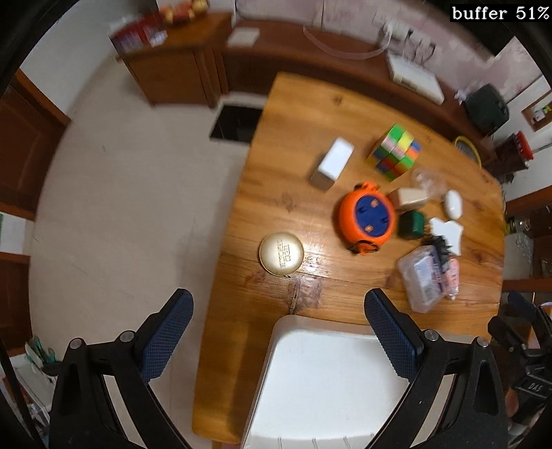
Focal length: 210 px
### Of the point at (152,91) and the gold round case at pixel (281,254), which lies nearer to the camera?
The gold round case at pixel (281,254).

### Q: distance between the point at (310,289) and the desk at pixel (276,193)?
149 mm.

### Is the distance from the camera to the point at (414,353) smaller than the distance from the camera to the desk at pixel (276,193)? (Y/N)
Y.

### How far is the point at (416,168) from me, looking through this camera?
337 mm.

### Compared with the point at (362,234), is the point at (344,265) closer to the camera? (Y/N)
N.

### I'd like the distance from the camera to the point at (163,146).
998 mm.

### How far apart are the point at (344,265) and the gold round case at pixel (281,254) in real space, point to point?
97 mm.

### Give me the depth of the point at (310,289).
295 mm.

